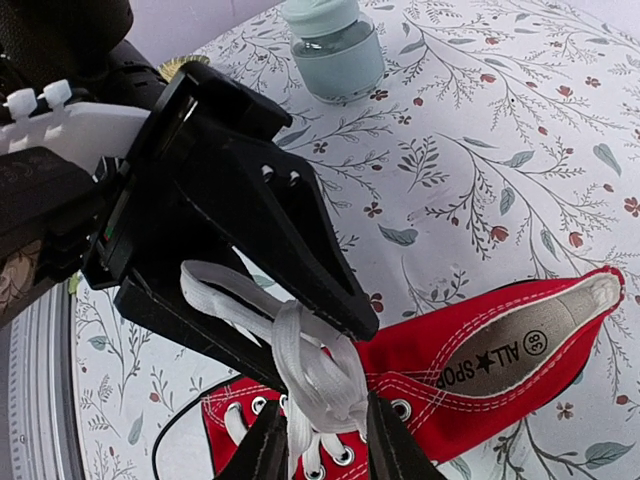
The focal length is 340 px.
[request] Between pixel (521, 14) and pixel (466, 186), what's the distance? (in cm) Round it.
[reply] Approx. 29 centimetres.
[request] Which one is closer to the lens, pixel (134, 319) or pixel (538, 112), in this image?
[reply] Pixel (134, 319).
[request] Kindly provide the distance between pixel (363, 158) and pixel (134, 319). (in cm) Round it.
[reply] Approx. 20 centimetres.
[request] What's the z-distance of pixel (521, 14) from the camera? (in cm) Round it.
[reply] Approx. 30 centimetres.
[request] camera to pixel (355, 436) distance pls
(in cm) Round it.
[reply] Approx. 12 centimetres.
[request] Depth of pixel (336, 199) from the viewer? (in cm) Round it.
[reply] Approx. 25 centimetres.
